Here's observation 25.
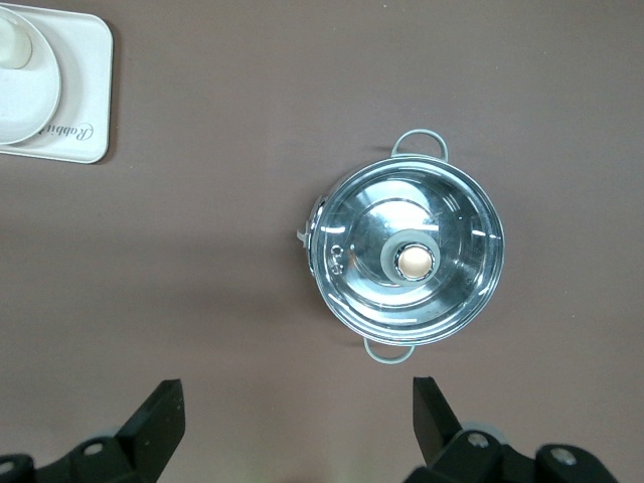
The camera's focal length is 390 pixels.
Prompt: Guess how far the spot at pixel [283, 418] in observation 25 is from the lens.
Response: 66.4 centimeters

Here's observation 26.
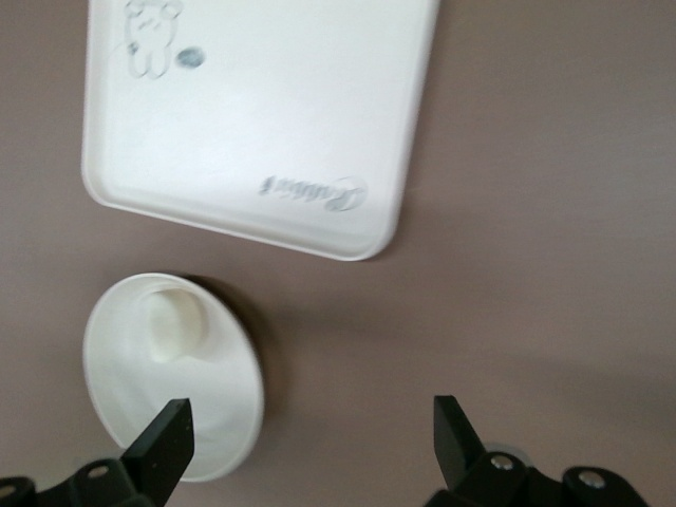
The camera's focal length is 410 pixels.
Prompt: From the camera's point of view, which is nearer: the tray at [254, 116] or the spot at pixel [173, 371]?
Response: the tray at [254, 116]

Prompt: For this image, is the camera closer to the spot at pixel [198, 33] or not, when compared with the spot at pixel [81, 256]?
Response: yes

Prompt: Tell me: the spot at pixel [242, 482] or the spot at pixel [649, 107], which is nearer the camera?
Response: the spot at pixel [649, 107]

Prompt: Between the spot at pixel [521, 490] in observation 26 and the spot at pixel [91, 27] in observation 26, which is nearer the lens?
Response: the spot at pixel [521, 490] in observation 26

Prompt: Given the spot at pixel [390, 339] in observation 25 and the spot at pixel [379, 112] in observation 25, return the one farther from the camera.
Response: the spot at pixel [379, 112] in observation 25

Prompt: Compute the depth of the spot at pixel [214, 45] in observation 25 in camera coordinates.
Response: 58.3 centimeters

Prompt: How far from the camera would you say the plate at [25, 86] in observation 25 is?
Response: 59.8 centimeters

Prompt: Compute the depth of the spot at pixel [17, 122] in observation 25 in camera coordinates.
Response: 60.6 centimeters

